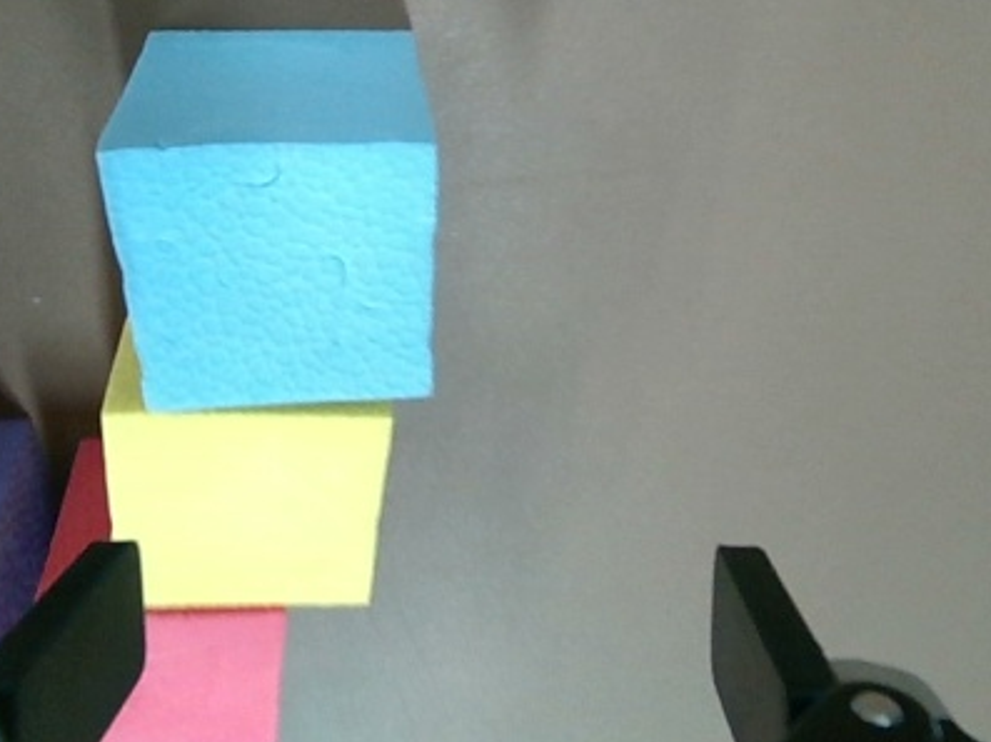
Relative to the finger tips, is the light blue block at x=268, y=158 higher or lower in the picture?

higher

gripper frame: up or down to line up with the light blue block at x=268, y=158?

up

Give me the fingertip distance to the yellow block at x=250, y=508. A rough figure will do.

around 3 inches

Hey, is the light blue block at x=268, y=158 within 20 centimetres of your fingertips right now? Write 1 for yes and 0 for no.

1

